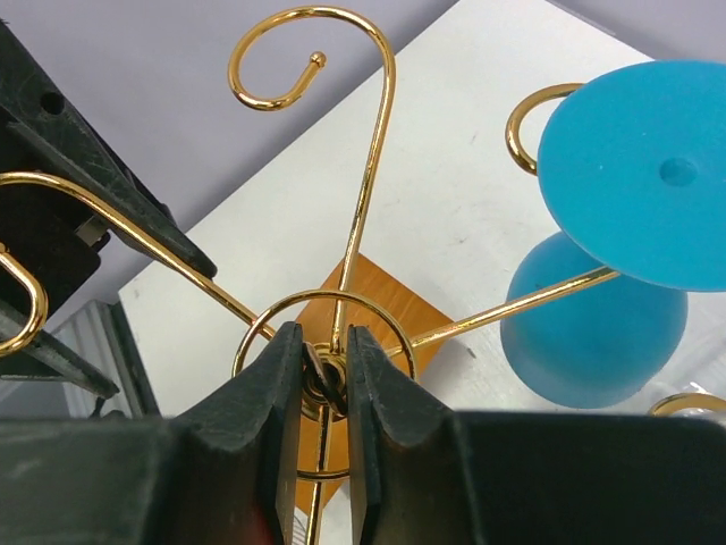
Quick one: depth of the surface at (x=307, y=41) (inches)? 24.3 in.
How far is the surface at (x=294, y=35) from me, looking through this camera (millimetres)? 601 mm.
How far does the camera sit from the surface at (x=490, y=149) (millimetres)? 577 mm.
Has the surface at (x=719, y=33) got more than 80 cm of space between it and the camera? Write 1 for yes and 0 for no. 0
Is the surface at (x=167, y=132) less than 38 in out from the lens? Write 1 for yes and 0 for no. 1
